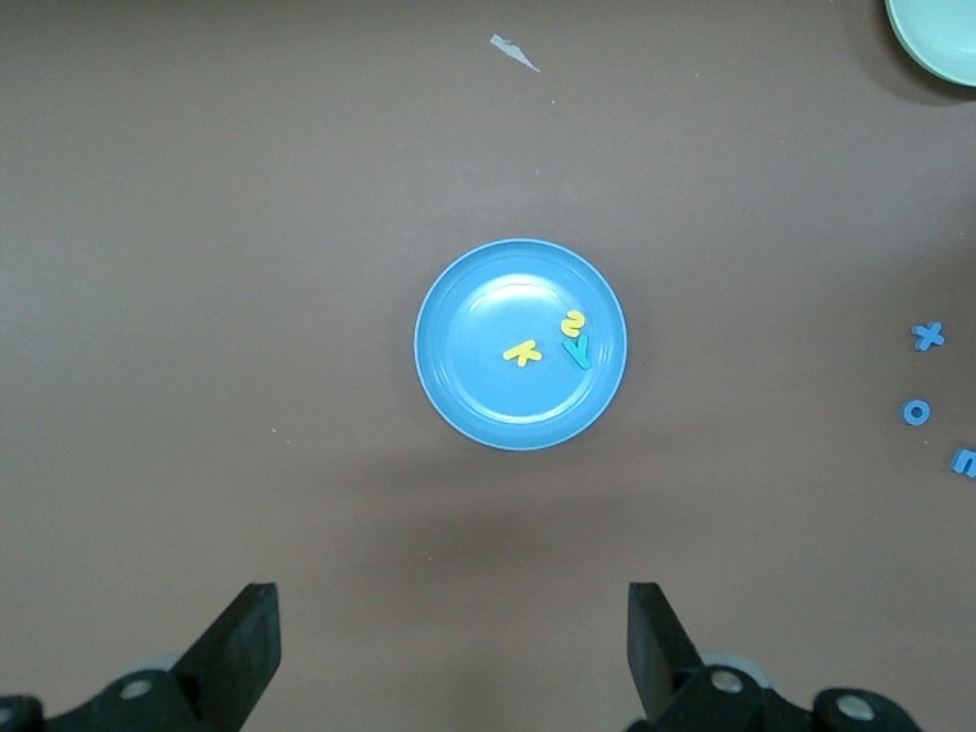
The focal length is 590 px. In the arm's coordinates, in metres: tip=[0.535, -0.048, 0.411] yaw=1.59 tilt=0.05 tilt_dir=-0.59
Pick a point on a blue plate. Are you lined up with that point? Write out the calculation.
Blue plate: pixel (520, 339)
Going straight down, the gripper lands at: (494, 382)
Error right in the image: about 0.025 m
Error up in the image: about 0.041 m
Image right, in the arm's axes = (cos(yaw), sin(yaw)) = (cos(1.59), sin(1.59)) = (-0.019, 1.000)
Image up, in the arm's axes = (-sin(yaw), cos(yaw)) = (-1.000, -0.019)
Move = error right * image right + error up * image up = 0.025 * (-0.019, 1.000) + 0.041 * (-1.000, -0.019) = (-0.041, 0.024) m
Goal = tip + move = (0.535, -0.048) + (-0.041, 0.024) = (0.494, -0.024) m
Distance to move = sqrt((-0.041)^2 + 0.024^2) = 0.048 m
Lined up (within 0.02 m)? 0.048 >= 0.02, so no
